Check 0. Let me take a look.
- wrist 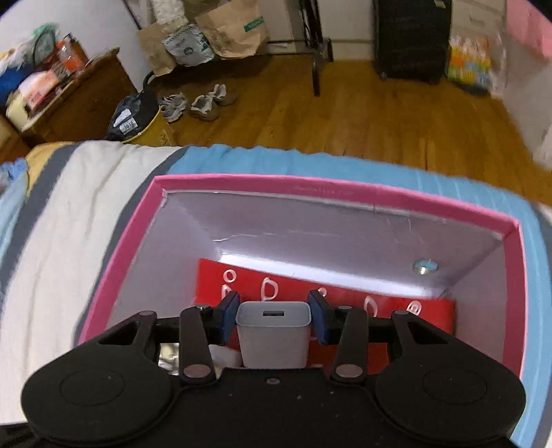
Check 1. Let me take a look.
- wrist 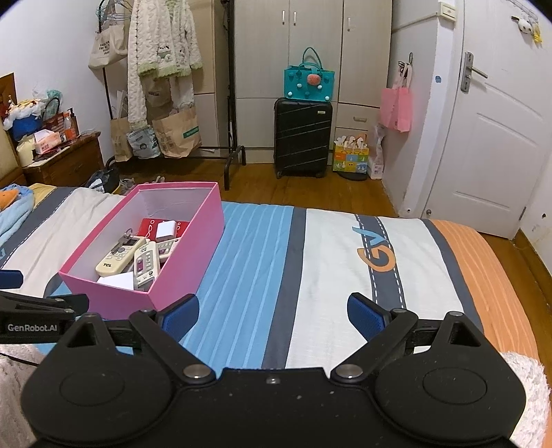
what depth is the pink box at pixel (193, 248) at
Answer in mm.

400

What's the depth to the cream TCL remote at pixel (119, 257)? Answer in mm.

421

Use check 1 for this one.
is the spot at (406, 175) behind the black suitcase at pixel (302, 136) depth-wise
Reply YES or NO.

NO.

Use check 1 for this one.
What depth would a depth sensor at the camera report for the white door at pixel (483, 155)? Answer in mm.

1014

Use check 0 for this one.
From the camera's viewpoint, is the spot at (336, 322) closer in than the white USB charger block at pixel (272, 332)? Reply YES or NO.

YES.

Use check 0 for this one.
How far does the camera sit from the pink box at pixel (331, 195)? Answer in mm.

112

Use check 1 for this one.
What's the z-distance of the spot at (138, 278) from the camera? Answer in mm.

391

